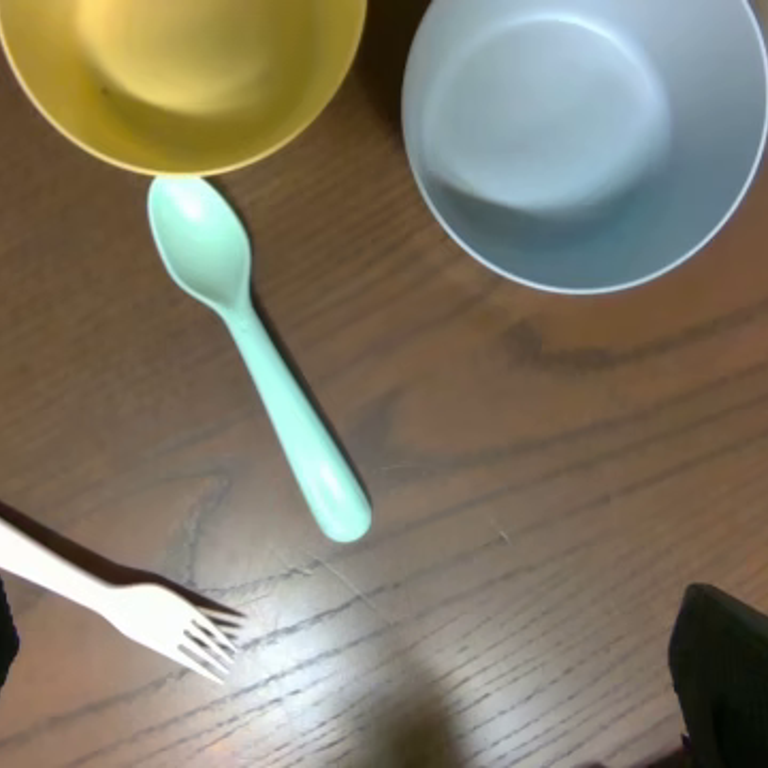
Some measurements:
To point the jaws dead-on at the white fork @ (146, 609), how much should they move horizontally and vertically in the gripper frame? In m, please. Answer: left by 0.077 meters; down by 0.133 meters
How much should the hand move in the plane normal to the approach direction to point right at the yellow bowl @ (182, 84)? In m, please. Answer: left by 0.058 meters; up by 0.065 meters
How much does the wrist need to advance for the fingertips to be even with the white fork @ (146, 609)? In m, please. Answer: about 0.148 meters
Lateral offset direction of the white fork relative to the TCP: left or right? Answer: left
